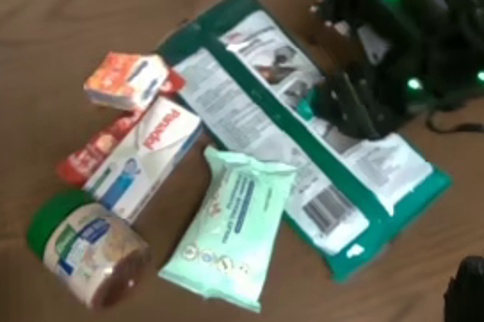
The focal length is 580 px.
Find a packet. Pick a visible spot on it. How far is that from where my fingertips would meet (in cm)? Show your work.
Where the fingertips would meet: pixel (197, 288), depth ~ 9.5 cm
Packet: pixel (219, 262), depth ~ 47.5 cm
Forward = object depth - fingertip depth = 47.5 - 9.5 = 38.0 cm
Right of the fingertips ~ 1.5 cm
Down from the fingertips ~ 11.3 cm
Distance = sqrt(forward**2 + right**2 + down**2) = sqrt(38.0**2 + 1.5**2 + 11.3**2) = 39.7 cm
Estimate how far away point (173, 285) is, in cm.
49.2
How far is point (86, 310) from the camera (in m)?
0.487
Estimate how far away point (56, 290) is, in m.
0.498
